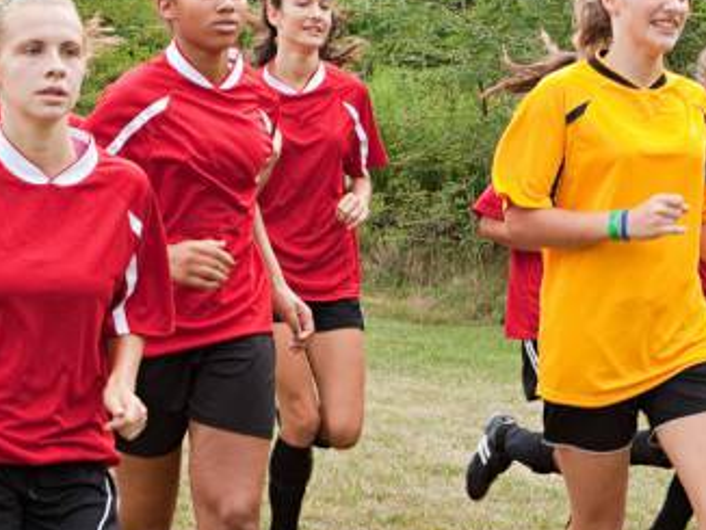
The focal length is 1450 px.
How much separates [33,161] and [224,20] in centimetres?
114

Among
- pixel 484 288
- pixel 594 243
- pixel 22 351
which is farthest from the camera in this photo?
pixel 484 288

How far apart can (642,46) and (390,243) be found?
15865 mm

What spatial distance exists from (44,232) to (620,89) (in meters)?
1.82

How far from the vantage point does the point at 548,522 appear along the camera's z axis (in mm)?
7584

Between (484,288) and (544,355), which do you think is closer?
(544,355)

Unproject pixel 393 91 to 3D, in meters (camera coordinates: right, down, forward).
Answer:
(0.58, -2.54, 21.58)

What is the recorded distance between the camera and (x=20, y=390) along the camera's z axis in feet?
11.1

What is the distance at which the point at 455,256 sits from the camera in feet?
65.2

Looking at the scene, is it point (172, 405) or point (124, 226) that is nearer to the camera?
point (124, 226)

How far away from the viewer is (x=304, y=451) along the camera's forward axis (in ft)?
21.0

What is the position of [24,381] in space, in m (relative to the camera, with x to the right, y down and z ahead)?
(-0.78, 0.28, 3.38)

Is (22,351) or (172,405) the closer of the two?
(22,351)

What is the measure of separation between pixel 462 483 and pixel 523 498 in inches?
21.1

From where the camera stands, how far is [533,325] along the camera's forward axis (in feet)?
22.3

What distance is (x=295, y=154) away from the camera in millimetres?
6112

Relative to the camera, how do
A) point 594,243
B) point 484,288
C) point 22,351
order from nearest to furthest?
point 22,351, point 594,243, point 484,288

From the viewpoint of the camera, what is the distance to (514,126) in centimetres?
437

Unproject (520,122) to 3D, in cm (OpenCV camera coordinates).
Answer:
(49, -42, 432)

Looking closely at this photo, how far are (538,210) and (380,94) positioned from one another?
58.0 feet

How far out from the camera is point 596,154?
4.29 metres

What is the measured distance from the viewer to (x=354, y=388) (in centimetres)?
616

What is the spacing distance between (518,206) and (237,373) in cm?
97
